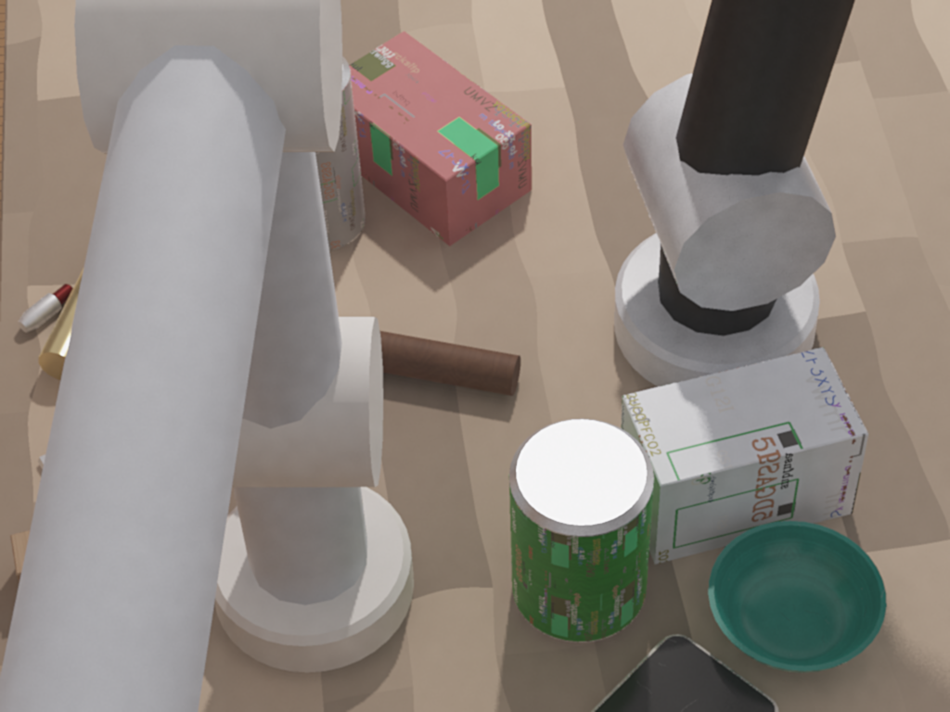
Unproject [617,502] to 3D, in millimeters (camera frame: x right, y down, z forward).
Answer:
(72, 74, 1017)

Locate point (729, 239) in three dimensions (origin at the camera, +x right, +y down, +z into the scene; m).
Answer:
(0.138, -0.063, 1.093)

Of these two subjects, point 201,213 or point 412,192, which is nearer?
point 201,213

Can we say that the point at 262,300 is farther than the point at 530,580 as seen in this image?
No

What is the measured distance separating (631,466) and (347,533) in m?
0.150

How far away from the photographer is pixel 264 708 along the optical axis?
107.3 centimetres

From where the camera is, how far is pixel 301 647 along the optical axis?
1.062 meters

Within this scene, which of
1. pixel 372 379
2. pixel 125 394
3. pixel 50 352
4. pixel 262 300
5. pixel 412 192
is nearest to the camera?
pixel 125 394

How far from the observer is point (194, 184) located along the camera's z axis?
2.350ft

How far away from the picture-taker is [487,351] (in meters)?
1.193

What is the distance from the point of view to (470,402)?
120.0 cm

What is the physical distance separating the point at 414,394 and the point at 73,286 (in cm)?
23.4

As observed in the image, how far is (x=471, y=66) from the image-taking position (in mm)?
1386

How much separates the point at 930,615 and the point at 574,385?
0.819 ft

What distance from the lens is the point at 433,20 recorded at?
1.417 metres

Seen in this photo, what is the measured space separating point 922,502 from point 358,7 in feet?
1.803

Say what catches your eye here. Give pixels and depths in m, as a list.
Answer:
- can (580, 528): 1.009 m

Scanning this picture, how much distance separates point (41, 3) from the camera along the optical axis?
1441 mm
